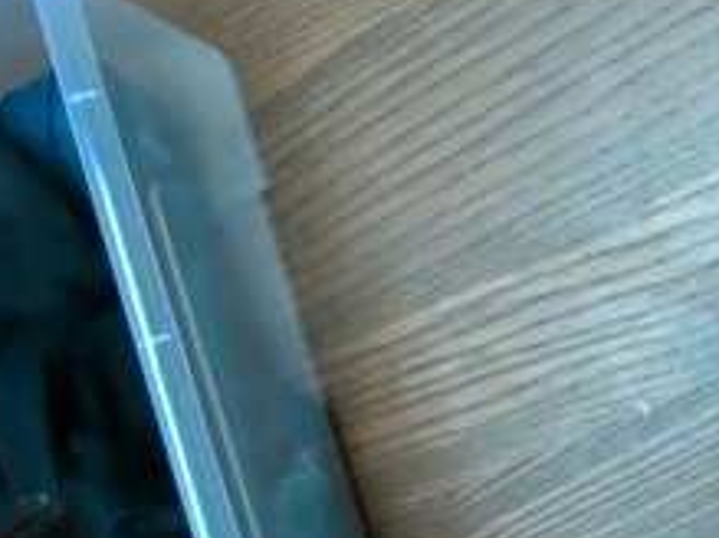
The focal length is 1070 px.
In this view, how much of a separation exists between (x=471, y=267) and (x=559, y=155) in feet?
0.19

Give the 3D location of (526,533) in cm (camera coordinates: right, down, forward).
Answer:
(6.9, 10.7, 43.7)

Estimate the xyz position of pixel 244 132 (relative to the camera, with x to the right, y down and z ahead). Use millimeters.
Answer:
(-48, -60, 481)

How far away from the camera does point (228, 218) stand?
451mm

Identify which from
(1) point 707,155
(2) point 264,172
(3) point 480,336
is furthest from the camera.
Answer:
(2) point 264,172

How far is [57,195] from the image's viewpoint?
41.2 centimetres

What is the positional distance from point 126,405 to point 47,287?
5.0cm

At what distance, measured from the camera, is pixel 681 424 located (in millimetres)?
409

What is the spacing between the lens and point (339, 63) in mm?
467

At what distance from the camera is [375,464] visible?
463 mm

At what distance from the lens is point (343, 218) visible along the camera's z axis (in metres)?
0.47

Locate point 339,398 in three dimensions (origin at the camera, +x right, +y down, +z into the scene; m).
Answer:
(-0.006, 0.054, 0.470)

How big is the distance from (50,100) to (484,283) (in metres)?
0.18

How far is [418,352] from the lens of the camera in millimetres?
455

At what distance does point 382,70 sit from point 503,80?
0.179 ft

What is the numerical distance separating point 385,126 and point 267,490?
0.514ft

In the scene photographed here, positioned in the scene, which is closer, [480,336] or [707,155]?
[707,155]

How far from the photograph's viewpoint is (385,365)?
0.46m

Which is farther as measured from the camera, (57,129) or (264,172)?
(264,172)

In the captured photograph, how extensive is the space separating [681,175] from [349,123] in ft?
0.47

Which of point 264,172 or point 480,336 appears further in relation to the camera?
point 264,172

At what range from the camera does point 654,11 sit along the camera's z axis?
1.343ft

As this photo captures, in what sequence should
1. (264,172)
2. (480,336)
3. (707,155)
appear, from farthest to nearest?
(264,172)
(480,336)
(707,155)
